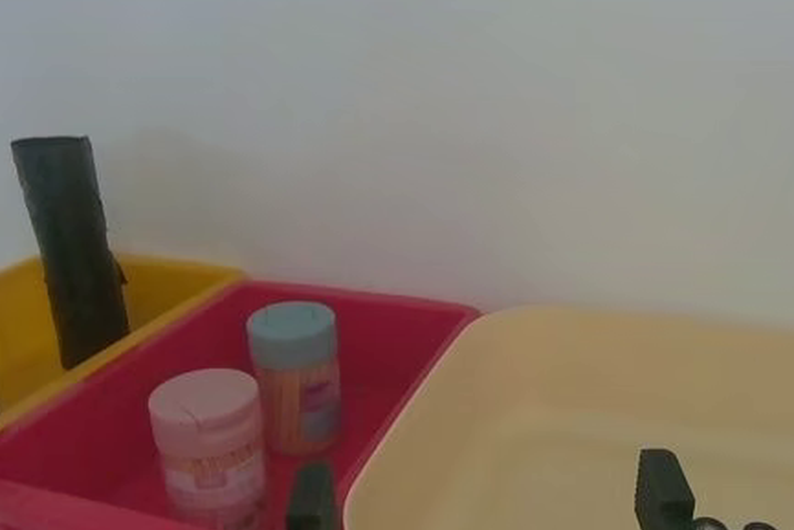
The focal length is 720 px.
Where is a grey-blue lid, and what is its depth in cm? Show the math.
Location: (294, 334)
Edge pixels: (248, 335), (336, 335)
Size in pixels = 336 - 248 = 88 px
True size ≈ 4.7 cm
Distance = focal length · true size / size in pixels = 720 · 4.7 / 88 = 38.5 cm
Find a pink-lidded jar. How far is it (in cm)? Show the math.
Location: (204, 411)
Edge pixels: (161, 455), (261, 449)
Size in pixels = √((261 - 161)² + (455 - 449)²) = 100 px
True size ≈ 4.4 cm
Distance = focal length · true size / size in pixels = 720 · 4.4 / 100 = 31.7 cm
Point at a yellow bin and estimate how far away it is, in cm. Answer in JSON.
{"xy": [8, 307], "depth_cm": 50.5}
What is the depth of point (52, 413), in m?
0.342
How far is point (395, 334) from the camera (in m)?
0.464
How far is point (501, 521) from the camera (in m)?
0.371
